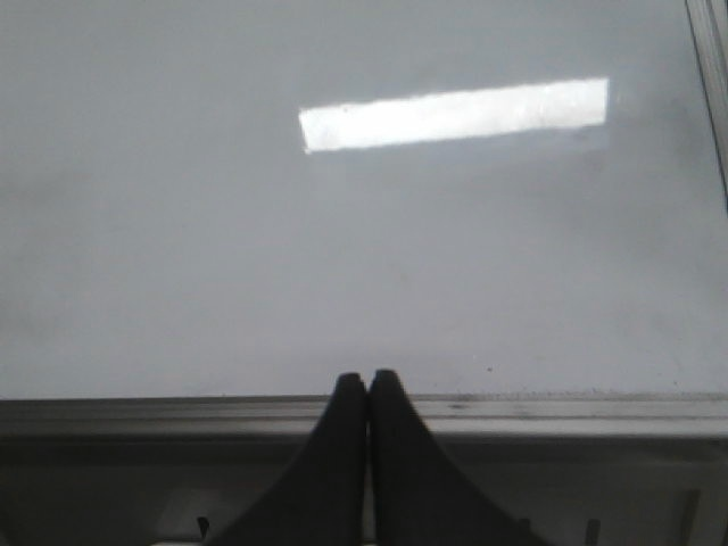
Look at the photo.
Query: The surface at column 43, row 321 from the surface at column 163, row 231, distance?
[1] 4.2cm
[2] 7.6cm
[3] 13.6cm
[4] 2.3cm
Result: 2
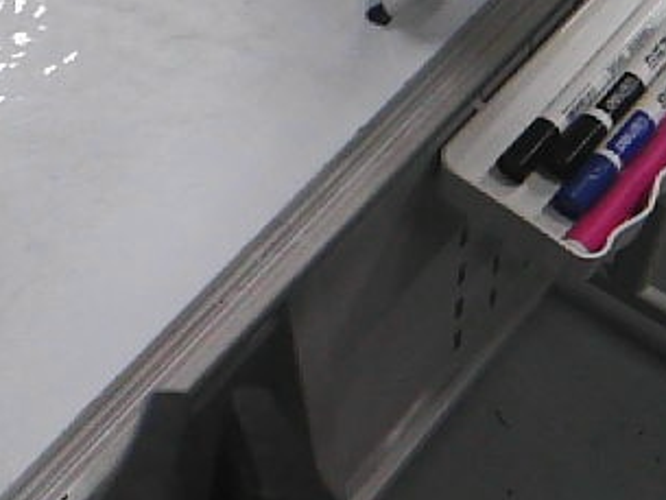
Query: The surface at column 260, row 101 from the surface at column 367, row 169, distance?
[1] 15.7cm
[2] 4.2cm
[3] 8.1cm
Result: 2
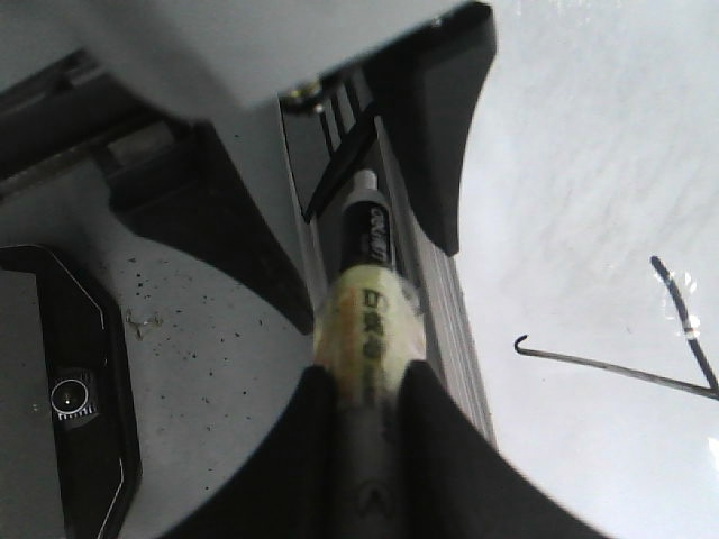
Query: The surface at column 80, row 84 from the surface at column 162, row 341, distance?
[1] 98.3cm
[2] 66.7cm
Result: 1
